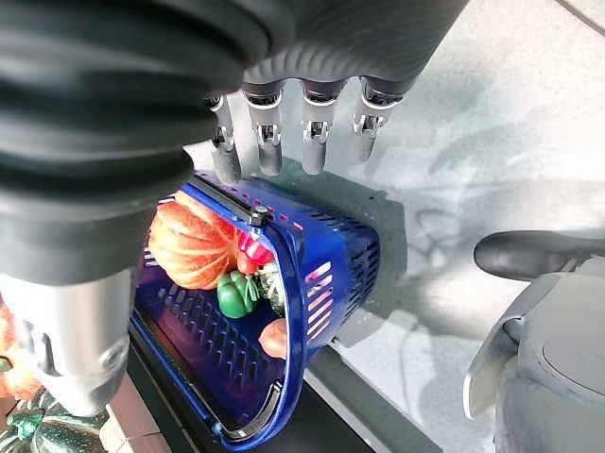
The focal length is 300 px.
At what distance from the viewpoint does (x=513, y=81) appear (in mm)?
445

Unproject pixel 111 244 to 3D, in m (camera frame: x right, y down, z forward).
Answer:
(-0.031, 0.001, 0.054)

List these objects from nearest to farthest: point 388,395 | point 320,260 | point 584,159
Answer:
point 320,260 → point 584,159 → point 388,395

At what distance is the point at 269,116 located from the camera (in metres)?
0.145

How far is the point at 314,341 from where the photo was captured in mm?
361

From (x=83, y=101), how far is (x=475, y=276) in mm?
602

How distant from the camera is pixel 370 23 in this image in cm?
6.9

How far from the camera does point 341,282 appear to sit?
38.3cm

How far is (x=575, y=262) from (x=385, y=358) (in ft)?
1.244

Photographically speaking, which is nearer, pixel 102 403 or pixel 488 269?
pixel 102 403

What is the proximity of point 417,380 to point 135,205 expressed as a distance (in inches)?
27.70

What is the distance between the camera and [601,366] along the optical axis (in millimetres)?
162

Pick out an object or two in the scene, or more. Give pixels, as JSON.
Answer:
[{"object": "basket", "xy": [313, 283]}, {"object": "orange pumpkin", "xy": [193, 245]}, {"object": "green pepper", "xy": [233, 294]}]

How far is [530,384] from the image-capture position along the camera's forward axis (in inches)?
6.43

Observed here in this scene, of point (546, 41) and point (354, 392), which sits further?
point (354, 392)

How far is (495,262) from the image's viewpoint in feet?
1.539

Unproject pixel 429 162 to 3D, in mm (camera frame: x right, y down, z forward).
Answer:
(250, -134, 529)

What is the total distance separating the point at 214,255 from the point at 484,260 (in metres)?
0.450
